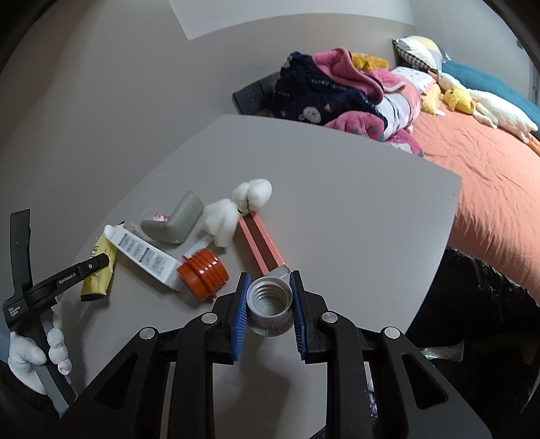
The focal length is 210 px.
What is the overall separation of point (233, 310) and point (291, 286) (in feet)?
0.118

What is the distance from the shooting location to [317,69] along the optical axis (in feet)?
1.161

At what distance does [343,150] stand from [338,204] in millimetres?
90

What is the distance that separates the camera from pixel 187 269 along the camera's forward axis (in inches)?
5.87

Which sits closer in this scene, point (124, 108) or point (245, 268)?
point (245, 268)

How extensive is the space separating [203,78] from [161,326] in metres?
0.472

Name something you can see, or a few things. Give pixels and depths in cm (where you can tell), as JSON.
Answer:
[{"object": "black bag", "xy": [473, 304]}, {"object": "orange ribbed cap", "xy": [202, 272], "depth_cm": 14.7}, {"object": "wrapper", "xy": [99, 284], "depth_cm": 19.1}, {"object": "bed", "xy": [489, 168]}, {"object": "salmon-red box", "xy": [261, 244], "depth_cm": 16.8}, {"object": "grey threaded cap", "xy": [269, 305], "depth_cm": 10.9}]

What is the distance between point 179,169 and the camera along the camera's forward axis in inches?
13.38

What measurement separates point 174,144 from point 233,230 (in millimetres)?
339

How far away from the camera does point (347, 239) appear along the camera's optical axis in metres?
0.168

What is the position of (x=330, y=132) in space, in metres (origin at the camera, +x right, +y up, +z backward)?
(0.085, 0.135, -0.265)

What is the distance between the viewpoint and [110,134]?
284mm

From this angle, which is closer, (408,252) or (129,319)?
(408,252)

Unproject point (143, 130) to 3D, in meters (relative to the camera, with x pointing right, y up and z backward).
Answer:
(-0.260, 0.199, -0.332)

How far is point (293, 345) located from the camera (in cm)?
13.2

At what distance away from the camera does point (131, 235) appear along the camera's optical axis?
0.699ft

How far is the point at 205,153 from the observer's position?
1.118ft

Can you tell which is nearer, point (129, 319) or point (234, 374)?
point (234, 374)
